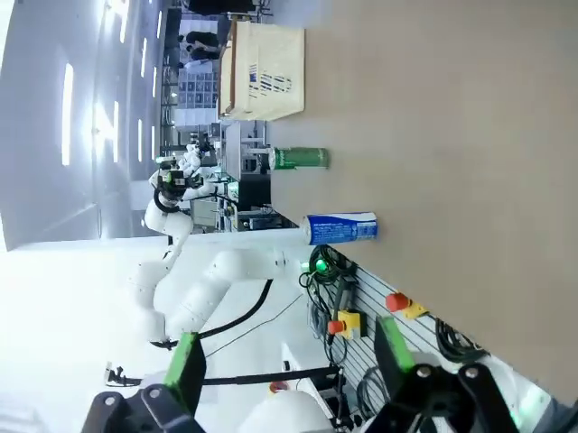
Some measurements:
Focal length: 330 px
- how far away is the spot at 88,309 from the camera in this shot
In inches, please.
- 67.2 in
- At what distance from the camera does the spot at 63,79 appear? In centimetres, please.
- 240.4 cm
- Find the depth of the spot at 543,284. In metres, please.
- 0.256 m
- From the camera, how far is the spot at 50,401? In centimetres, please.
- 168.3 cm
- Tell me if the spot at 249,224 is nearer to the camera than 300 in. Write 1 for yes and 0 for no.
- 1
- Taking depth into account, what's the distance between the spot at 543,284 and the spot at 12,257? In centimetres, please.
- 239.1 cm
